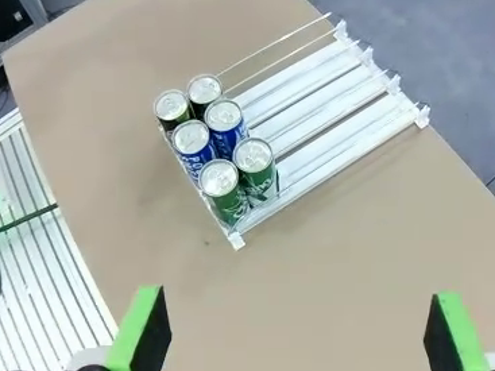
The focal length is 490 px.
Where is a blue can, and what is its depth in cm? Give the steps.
Pixel: (225, 123)
Edge pixels: (212, 134), (242, 123)
Size in the image = √((242 − 212)² + (134 − 123)²) = 32 px
Actual size ≈ 4.3 cm
Distance = focal length × actual size ÷ size in the image = 490 × 4.3 ÷ 32 = 65.8 cm
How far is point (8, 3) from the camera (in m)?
1.88
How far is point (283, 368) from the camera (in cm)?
64.1
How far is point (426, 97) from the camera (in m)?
1.86
